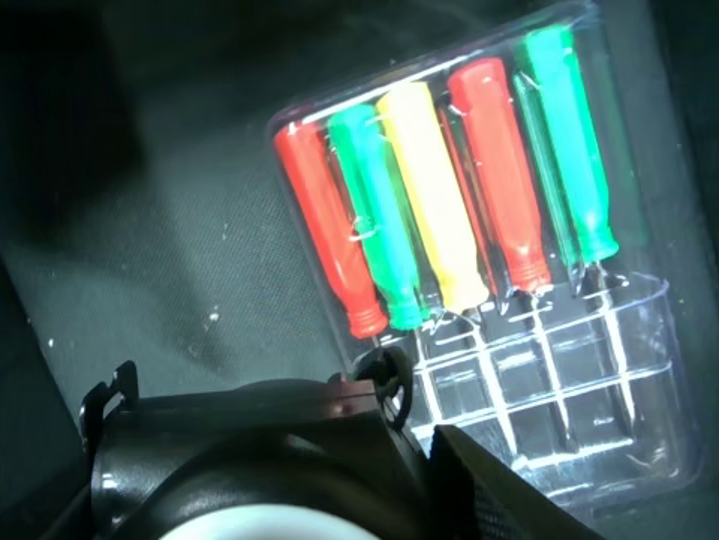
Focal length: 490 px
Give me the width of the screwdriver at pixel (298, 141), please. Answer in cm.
1.0 cm
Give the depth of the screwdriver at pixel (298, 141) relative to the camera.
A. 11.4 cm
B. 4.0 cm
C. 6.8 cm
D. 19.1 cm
A
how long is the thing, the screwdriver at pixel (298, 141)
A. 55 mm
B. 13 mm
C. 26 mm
A
